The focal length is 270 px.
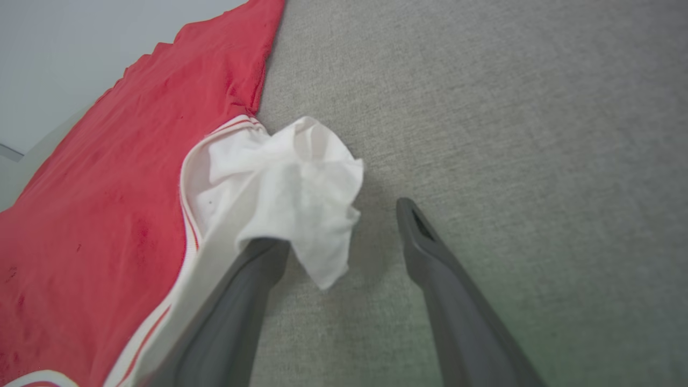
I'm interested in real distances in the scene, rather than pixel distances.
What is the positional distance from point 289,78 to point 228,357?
0.17 m

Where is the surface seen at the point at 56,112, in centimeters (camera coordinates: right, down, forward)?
(-74.9, -20.5, 64.4)

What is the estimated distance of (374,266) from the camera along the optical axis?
109mm

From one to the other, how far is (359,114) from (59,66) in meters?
0.81

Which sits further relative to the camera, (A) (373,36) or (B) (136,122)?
(B) (136,122)

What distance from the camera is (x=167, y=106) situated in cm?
22.8

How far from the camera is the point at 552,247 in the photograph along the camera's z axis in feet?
0.30

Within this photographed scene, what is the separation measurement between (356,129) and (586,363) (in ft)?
0.42

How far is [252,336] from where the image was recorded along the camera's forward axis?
0.225 feet

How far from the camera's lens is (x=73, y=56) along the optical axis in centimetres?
54.2

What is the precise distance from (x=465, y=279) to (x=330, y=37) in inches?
7.32

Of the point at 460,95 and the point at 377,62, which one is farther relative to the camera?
the point at 377,62

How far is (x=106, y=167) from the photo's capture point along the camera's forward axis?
0.22m

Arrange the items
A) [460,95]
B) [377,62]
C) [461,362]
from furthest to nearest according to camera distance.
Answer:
1. [377,62]
2. [460,95]
3. [461,362]

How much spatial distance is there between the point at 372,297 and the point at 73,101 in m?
0.91

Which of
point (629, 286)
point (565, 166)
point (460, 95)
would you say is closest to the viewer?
point (629, 286)

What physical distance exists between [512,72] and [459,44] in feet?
0.12

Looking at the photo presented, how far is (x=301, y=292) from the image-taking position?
0.12 meters

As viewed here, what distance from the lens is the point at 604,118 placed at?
0.10 meters

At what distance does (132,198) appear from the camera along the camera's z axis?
0.18 meters

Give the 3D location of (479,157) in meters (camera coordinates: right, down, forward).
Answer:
(0.059, -0.014, 0.113)

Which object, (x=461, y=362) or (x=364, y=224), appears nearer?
(x=461, y=362)

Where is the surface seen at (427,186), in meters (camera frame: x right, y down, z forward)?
(0.037, -0.002, 0.115)
